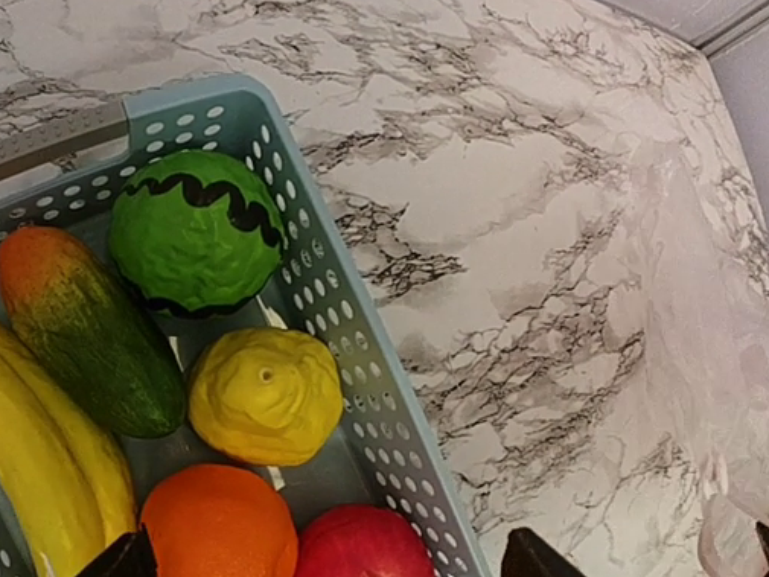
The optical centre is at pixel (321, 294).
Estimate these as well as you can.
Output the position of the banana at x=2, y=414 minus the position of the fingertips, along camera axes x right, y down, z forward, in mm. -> -127, -6, 80
